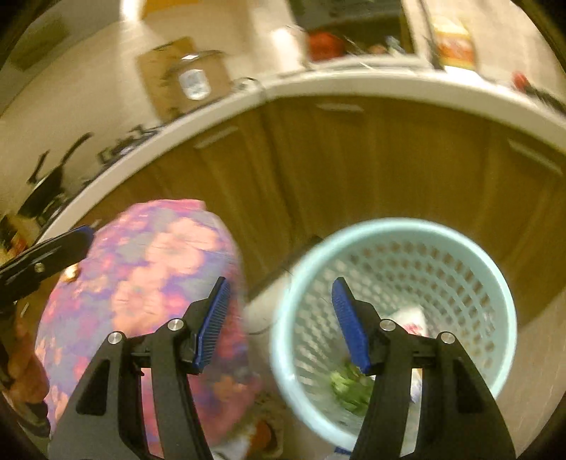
What's the camera depth reading for the spot at (358,339), in centimetres? The spot at (358,339) has a depth from the camera of 7.4 cm.
Find how much deeper the spot at (375,161) is than the spot at (180,313) in this image. (Unit: centimetres) Along the optical axis, the spot at (375,161) is offset behind the spot at (180,313) by 34.9 cm.
Which of the spot at (198,366) and the spot at (369,99) is at the greater distance from the camera? Of the two, the spot at (198,366) and the spot at (369,99), the farther is the spot at (369,99).
How far does the spot at (125,226) lie from the point of view of this shot, in centimetres? From the lens, the spot at (125,226) is about 37.5 cm away.
What distance separates the spot at (252,72) from the camera, in centimetres? Looking through the camera, the spot at (252,72) is about 105.9 cm away.
Roughly how far is the spot at (252,72) from the spot at (358,339) in the actual scene, in centimetres? distance from the spot at (252,72) to the spot at (358,339) is roughly 141.9 cm
